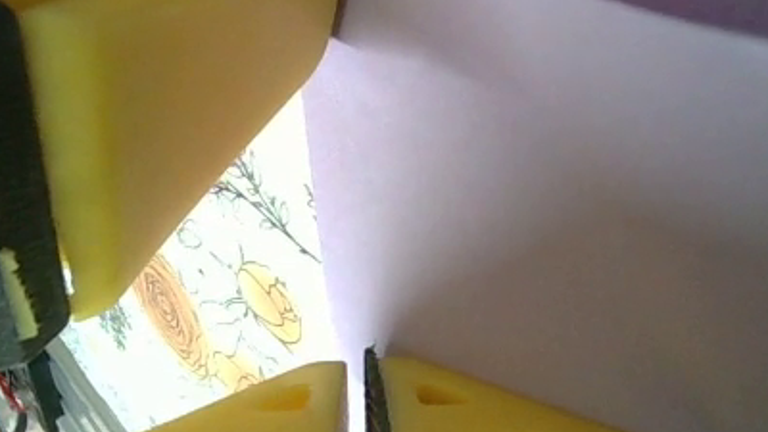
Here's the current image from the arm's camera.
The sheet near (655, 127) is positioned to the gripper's right.
